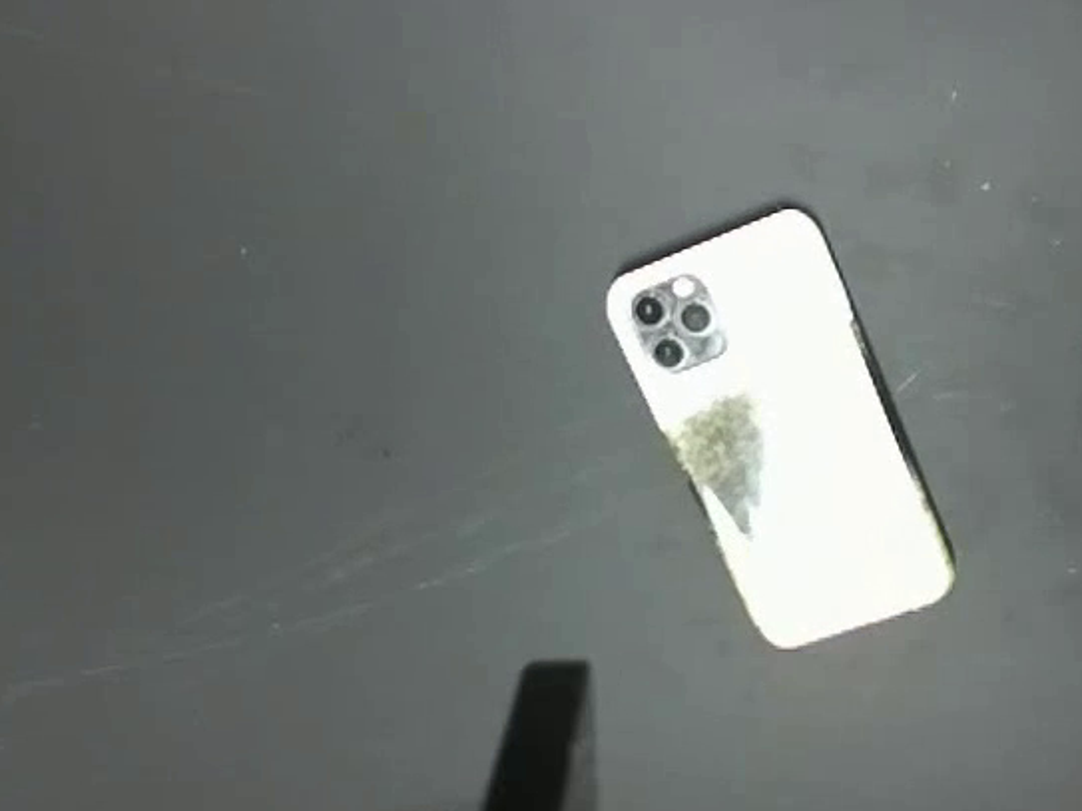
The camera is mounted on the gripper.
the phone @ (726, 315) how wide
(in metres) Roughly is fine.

0.07 metres, roughly.

